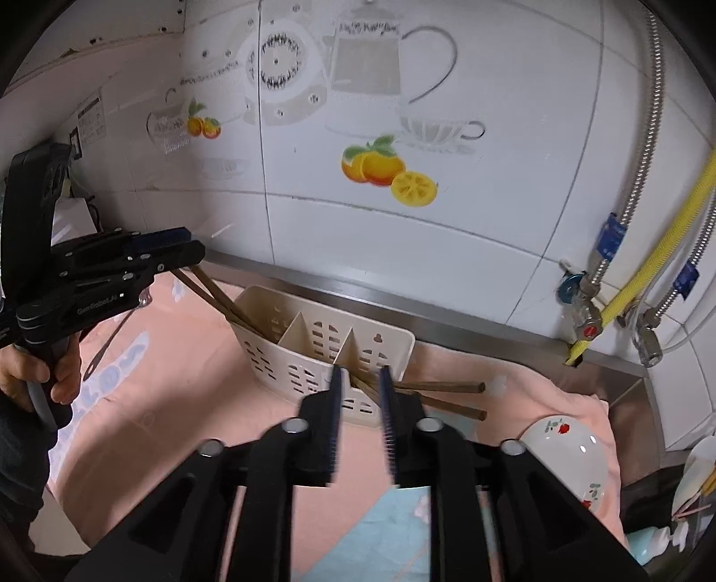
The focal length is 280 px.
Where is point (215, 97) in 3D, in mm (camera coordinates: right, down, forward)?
(-166, -244, 224)

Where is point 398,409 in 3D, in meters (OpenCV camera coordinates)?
(0.014, 0.035, 0.087)

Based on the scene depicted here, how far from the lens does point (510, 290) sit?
11.37 inches

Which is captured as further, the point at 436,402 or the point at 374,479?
the point at 436,402

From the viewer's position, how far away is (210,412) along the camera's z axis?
32.6cm

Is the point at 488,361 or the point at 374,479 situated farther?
the point at 488,361

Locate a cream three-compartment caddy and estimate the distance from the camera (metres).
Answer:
[277,362], 0.279 metres

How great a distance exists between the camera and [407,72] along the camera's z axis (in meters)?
0.173

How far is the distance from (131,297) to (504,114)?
0.302 metres

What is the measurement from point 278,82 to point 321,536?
1.610 feet

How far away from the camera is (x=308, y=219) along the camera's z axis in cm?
31.4

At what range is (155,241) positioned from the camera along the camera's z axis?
0.167 m

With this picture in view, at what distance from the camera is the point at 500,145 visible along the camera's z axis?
19.1 cm

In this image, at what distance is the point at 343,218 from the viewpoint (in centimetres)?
29.9

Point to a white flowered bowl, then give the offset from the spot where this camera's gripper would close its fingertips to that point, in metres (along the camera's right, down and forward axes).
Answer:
(567,451), offset (0.315, 0.184, 0.148)

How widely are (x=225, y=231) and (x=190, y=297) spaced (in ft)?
0.506

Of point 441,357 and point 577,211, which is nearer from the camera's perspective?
point 577,211

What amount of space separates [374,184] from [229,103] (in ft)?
0.653

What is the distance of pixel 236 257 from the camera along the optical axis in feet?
1.278
